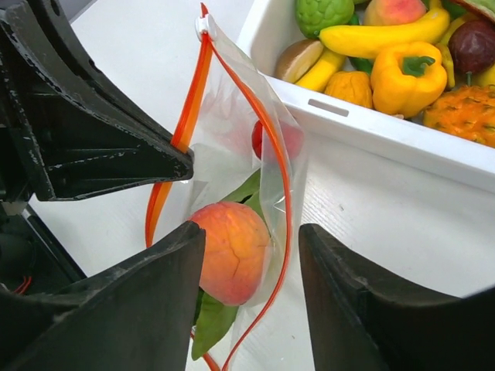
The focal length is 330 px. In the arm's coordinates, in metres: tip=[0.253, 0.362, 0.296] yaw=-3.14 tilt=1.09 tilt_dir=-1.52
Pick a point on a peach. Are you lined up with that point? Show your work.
Peach: pixel (234, 247)
Going straight down, the gripper lands at: (276, 246)
Offset right in the picture ≈ -0.018 m
Offset up in the picture ≈ -0.008 m
Picture right, in the arm's axes = (cos(yaw), sin(yaw)) = (cos(-3.14), sin(-3.14)) = (-1.000, -0.002)
Picture up, in the arm's axes = (-sin(yaw), cos(yaw)) = (0.002, -1.000)
Move = offset right × picture right + offset up × picture up = -0.018 × (-1.000, -0.002) + (-0.008) × (0.002, -1.000) = (0.018, 0.008) m
Goal = tip + move = (0.253, 0.362) + (0.018, 0.008) = (0.271, 0.370) m
Length of the move = √(0.018² + 0.008²) = 0.01970 m
Lined up (within 0.02 m)? 0.01970 < 0.02, so yes
